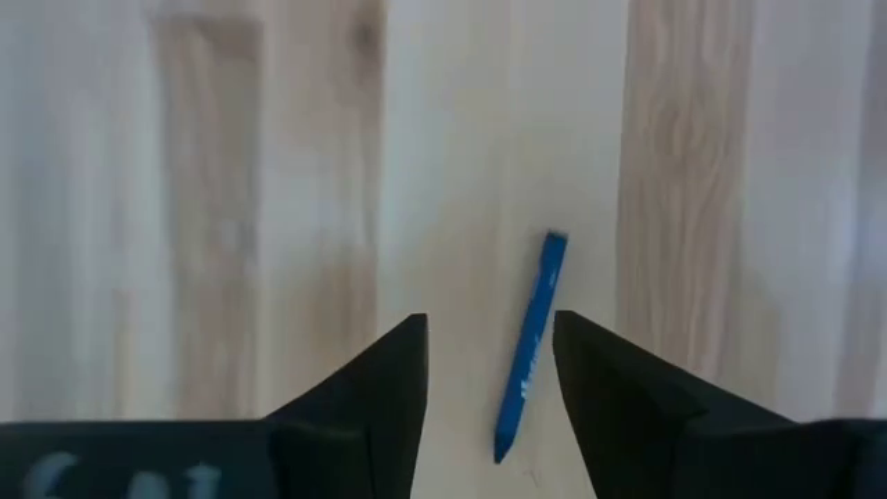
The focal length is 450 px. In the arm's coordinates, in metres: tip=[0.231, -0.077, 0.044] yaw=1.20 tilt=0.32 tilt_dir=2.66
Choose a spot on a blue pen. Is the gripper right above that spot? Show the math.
Blue pen: pixel (556, 240)
Where the gripper would land: (471, 302)
Gap right in the image ≈ 0.030 m
Gap up in the image ≈ 0.021 m
Image right, in the arm's axes = (cos(yaw), sin(yaw)) = (cos(1.20), sin(1.20)) = (0.362, 0.932)
Image up, in the arm's axes = (-sin(yaw), cos(yaw)) = (-0.932, 0.362)
Move = gap right * image right + gap up * image up = 0.030 * (0.362, 0.932) + 0.021 * (-0.932, 0.362) = (-0.009, 0.036) m
Goal = tip + move = (0.231, -0.077) + (-0.009, 0.036) = (0.222, -0.041) m
Distance to move = sqrt((-0.009)^2 + 0.036^2) = 0.037 m
Lined up (within 0.02 m)? 0.037 >= 0.02, so no
